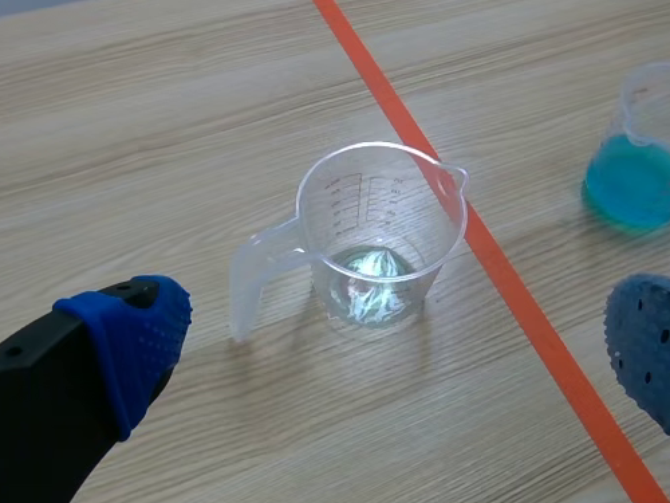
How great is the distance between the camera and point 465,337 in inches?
13.44

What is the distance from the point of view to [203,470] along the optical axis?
0.299 m

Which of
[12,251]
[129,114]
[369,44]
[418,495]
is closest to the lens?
[418,495]

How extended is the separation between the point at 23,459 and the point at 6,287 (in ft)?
1.105

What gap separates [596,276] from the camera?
365 mm

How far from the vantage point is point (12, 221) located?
1.268ft

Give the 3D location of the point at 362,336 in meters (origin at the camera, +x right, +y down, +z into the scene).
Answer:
(0.018, 0.055, 0.342)

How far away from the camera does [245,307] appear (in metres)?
0.339

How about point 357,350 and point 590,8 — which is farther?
point 590,8

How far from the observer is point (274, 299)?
35.6 cm

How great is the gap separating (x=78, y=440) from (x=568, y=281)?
0.347 meters

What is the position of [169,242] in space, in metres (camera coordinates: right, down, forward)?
(-0.117, -0.006, 0.380)

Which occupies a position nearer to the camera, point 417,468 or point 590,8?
point 417,468

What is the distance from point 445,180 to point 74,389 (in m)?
0.250

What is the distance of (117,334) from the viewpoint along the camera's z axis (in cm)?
9.0

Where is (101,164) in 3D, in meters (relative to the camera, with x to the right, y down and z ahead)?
(-0.181, -0.067, 0.416)

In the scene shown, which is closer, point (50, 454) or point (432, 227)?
point (50, 454)

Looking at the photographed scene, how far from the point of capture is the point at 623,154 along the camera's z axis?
34.8cm

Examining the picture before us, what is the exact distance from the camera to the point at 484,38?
1.660 feet

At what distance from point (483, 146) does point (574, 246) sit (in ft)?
0.363

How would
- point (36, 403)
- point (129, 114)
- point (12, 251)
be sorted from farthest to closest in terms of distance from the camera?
1. point (129, 114)
2. point (12, 251)
3. point (36, 403)

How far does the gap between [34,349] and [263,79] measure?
16.76 inches

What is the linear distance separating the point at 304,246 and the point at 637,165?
0.230 meters
